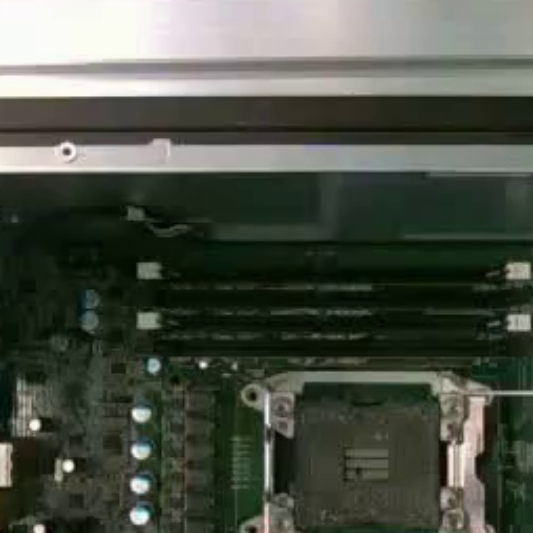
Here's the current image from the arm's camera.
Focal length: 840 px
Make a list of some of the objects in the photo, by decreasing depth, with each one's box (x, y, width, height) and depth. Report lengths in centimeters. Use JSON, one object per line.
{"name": "black RAM slot", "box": [159, 262, 351, 28], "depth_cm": 34.7}
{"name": "black RAM slot", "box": [162, 313, 342, 27], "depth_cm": 34.6}
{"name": "black RAM slot", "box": [155, 338, 357, 23], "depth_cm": 34.5}
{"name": "black RAM slot", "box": [157, 319, 347, 25], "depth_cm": 34.5}

